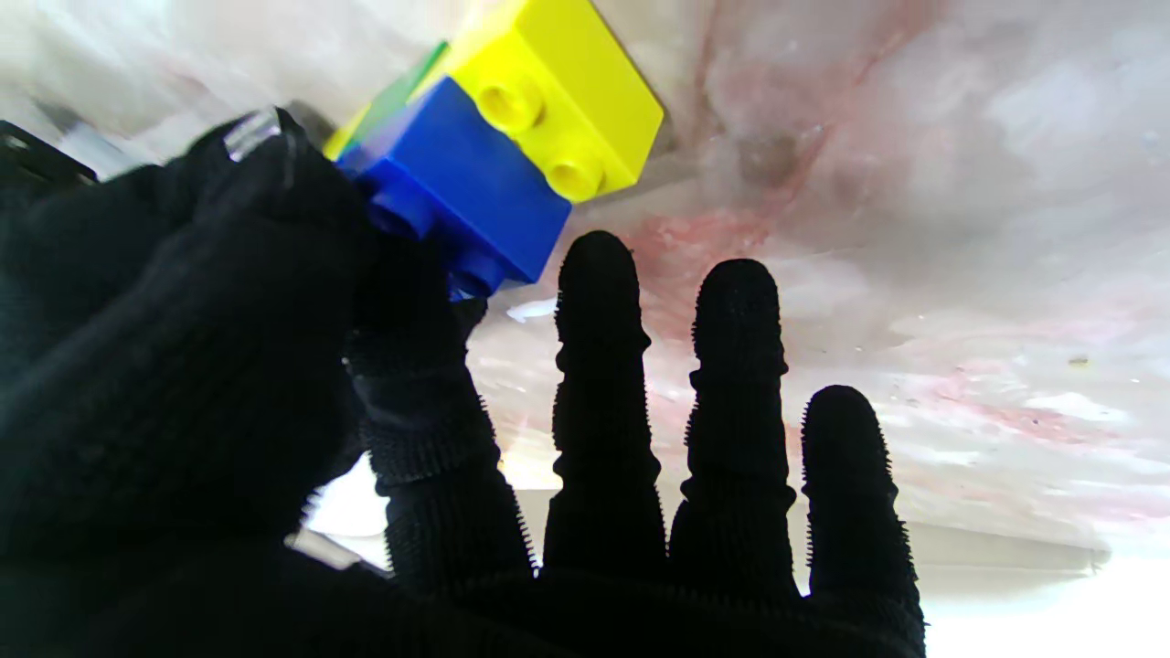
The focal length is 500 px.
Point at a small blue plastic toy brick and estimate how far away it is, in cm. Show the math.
Position in the image: (452, 184)
Endpoints: (417, 239), (515, 145)
Apparent size = √((515 - 417)² + (239 - 145)²) = 136 px
Actual size ≈ 2.5 cm
Distance = focal length × actual size / apparent size = 500 × 2.5 / 136 = 9.2 cm
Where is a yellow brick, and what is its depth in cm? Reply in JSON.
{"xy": [542, 67], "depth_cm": 7.7}
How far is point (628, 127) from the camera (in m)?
0.090
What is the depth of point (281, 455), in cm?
5.2
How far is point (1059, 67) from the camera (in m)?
0.073
